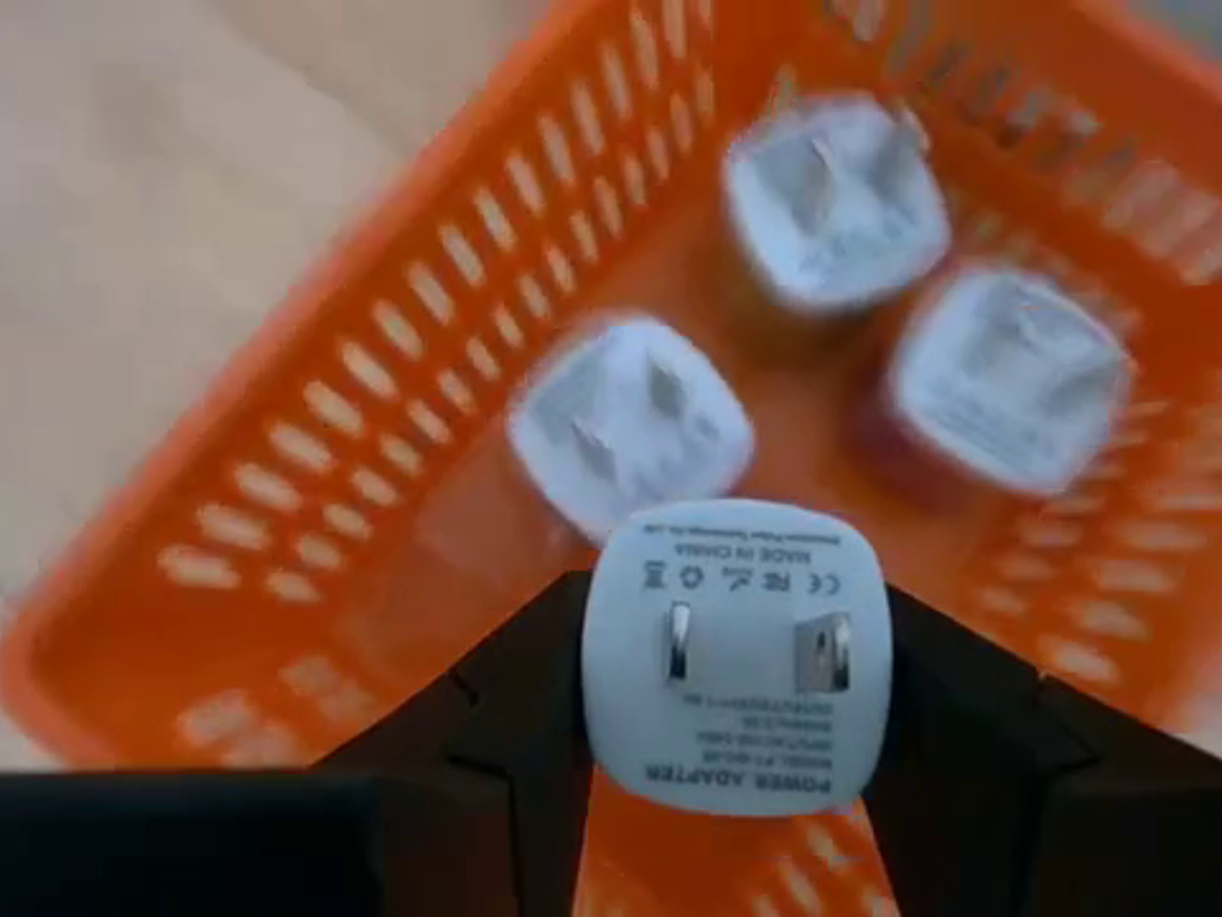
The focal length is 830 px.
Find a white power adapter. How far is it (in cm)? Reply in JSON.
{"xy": [742, 653], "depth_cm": 8.5}
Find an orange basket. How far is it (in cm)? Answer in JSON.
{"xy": [273, 574], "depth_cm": 12.6}
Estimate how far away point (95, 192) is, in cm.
16.5
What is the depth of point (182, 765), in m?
0.102
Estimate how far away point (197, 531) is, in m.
0.107
